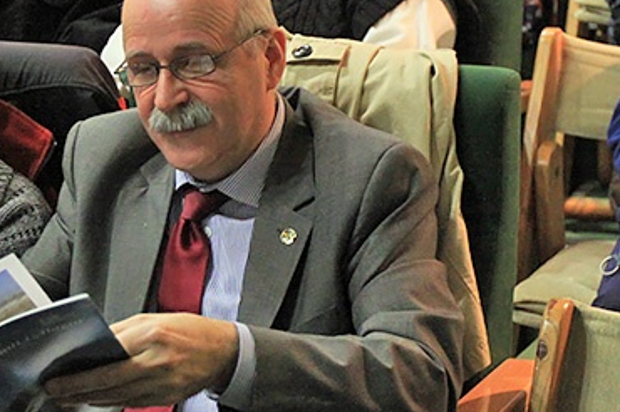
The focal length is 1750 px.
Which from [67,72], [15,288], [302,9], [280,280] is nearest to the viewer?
[15,288]

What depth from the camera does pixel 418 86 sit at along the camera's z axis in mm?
2095

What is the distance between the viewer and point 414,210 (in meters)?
1.80

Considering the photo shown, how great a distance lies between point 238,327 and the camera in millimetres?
1604

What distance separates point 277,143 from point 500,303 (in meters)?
0.41

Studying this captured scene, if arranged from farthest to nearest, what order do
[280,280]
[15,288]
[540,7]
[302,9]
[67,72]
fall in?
1. [540,7]
2. [302,9]
3. [67,72]
4. [280,280]
5. [15,288]

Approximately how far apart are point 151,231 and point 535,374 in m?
0.43

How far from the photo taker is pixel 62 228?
1.92 metres

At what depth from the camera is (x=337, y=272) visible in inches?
70.2

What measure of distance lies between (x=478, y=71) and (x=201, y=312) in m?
0.52

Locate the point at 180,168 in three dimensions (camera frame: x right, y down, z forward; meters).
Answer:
(-0.14, -0.04, 1.82)

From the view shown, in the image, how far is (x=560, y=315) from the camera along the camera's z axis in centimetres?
188

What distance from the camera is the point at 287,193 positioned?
5.94ft

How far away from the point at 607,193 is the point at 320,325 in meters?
1.86

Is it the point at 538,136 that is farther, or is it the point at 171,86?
the point at 538,136

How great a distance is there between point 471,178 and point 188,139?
447 millimetres

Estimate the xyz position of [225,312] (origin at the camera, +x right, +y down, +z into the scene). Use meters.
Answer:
(-0.09, 0.11, 1.81)

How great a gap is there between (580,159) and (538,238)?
819 millimetres

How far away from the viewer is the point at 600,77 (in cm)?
282

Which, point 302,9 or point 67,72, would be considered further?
point 302,9

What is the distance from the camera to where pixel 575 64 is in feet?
9.30

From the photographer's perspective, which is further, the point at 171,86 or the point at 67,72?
the point at 67,72

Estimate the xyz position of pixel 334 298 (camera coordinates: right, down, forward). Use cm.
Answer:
(2, 9, 177)
